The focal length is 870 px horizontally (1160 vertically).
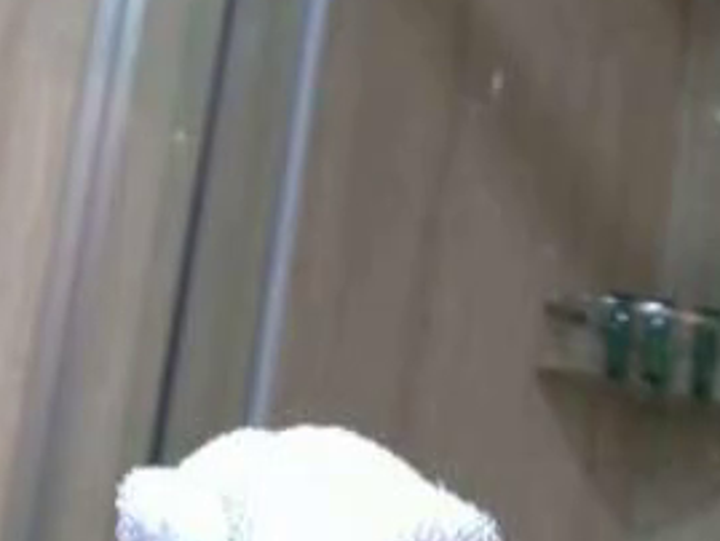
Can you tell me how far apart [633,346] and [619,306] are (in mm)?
43

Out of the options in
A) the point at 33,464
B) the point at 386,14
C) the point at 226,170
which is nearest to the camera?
the point at 226,170

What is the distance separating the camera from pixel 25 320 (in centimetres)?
86.2

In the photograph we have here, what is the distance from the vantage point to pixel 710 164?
127.9 centimetres

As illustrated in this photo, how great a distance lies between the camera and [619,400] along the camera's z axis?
4.126 ft

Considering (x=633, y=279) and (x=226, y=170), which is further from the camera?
(x=633, y=279)

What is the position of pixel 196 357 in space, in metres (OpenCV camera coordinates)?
(-0.107, 0.041, 0.546)

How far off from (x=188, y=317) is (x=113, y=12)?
0.45 meters

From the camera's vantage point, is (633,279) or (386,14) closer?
(386,14)

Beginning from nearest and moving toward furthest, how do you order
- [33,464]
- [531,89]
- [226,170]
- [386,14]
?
[226,170], [33,464], [386,14], [531,89]

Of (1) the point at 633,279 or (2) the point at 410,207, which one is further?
(1) the point at 633,279

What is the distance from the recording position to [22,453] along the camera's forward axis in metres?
0.84

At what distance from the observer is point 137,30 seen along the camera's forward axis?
0.92 meters

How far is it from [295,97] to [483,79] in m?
0.68

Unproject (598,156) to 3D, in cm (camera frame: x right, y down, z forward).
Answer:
(32.0, -11.8, 126.1)

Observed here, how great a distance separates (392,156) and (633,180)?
0.39 m

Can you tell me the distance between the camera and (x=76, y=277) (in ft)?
2.84

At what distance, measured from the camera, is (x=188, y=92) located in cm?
93.9

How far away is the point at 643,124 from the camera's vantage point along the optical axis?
1303 mm

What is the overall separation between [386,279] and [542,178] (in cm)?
26.2

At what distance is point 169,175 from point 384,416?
34.9 cm

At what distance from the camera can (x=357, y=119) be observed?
3.541ft

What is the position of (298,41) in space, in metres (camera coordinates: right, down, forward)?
(-0.041, -0.106, 0.540)
